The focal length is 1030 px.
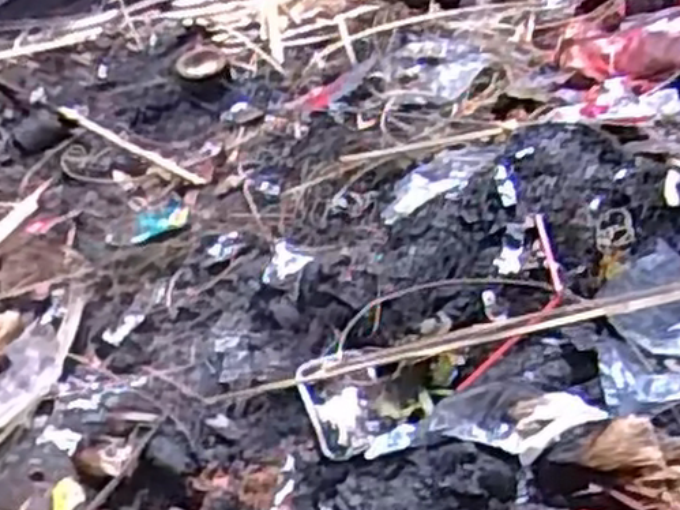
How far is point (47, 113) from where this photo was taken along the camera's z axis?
1.75 meters

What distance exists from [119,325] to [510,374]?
1.594ft

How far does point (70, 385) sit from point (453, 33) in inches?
33.18

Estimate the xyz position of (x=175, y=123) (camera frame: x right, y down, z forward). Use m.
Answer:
(-0.280, -0.224, 1.762)

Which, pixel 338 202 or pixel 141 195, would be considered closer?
pixel 338 202

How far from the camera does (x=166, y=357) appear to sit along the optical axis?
1.17 m

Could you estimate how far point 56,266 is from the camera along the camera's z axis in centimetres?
133.2

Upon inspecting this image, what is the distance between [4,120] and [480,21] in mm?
817

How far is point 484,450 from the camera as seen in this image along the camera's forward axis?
93.0cm

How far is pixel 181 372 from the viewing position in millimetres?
1145

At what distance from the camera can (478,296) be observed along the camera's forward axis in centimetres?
103.8

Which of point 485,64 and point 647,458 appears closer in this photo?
point 647,458

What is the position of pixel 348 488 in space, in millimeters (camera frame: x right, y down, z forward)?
(8, 213, 939)

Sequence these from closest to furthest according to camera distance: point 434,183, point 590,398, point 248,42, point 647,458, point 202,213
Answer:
point 647,458, point 590,398, point 434,183, point 202,213, point 248,42

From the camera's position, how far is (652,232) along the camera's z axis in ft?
3.24

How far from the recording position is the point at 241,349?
1.10m

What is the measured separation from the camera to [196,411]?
1.08m

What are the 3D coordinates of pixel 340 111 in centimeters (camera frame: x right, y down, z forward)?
(0.0, -20.5, 146.8)

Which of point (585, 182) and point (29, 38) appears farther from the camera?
point (29, 38)

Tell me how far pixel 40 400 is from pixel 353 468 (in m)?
0.39

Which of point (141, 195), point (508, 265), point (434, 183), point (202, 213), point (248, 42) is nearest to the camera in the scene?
point (508, 265)

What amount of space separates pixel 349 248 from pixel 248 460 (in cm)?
26.9

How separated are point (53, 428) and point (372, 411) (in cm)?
36.3
